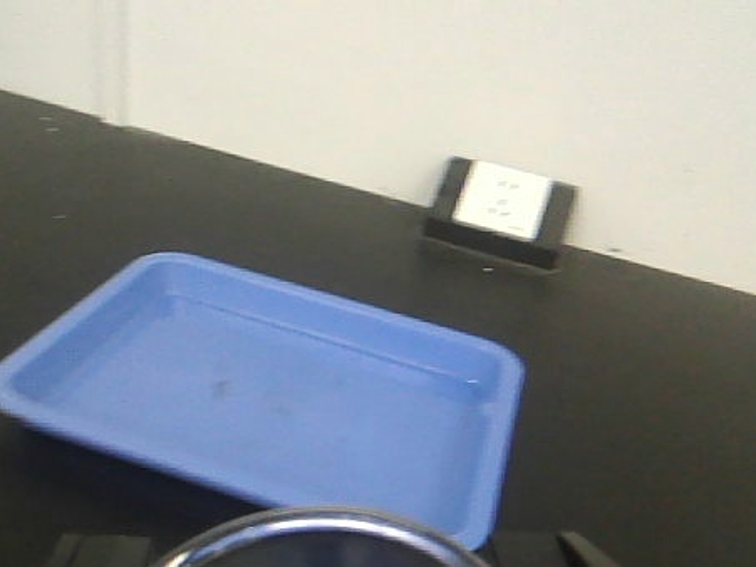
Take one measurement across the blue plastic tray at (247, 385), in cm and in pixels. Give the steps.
Real span ≈ 33.3 cm
Endpoints: (48, 328), (505, 460)
Span in pixels = √((505 − 48)² + (460 − 328)²) = 476 px
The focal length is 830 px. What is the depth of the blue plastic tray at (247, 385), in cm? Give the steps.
Distance = focal length × real span / span in pixels = 830 × 33.3 / 476 = 58.1 cm
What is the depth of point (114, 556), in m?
0.110
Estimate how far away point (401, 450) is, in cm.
59.1
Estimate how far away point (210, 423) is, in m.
0.579
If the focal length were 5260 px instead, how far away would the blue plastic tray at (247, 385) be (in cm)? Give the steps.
Distance = focal length × real span / span in pixels = 5260 × 33.3 / 476 = 368.0 cm
